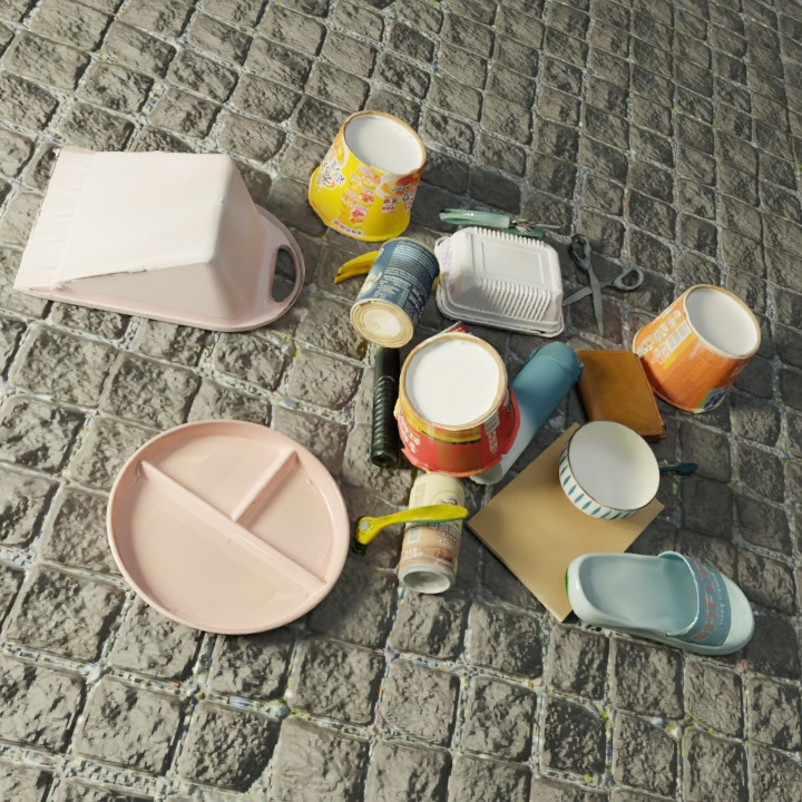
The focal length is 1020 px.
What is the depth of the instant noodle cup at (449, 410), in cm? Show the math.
Edges: (458, 323), (458, 478)
Actual size parallel to the image plane ~ 16.2 cm
Apparent size = 478 - 323 = 155 px
Depth = focal length * actual size / apparent size = 1020 * 16.2 / 155 = 106.6 cm
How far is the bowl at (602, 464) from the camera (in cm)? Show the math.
Edges: (557, 470), (659, 470)
Actual size parallel to the image plane ~ 11.6 cm
Apparent size = 659 - 557 = 102 px
Depth = focal length * actual size / apparent size = 1020 * 11.6 / 102 = 116.0 cm
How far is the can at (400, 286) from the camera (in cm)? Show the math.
Edges: (416, 241), (372, 343)
Actual size parallel to the image plane ~ 12.7 cm
Apparent size = sqrt((416 - 372)**2 + (343 - 241)**2) = 111 px
Depth = focal length * actual size / apparent size = 1020 * 12.7 / 111 = 116.7 cm
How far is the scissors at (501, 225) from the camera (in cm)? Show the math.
Edges: (439, 213), (559, 232)
Actual size parallel to the image plane ~ 15.9 cm
Apparent size = sqrt((559 - 439)**2 + (232 - 213)**2) = 121 px
Depth = focal length * actual size / apparent size = 1020 * 15.9 / 121 = 134.0 cm
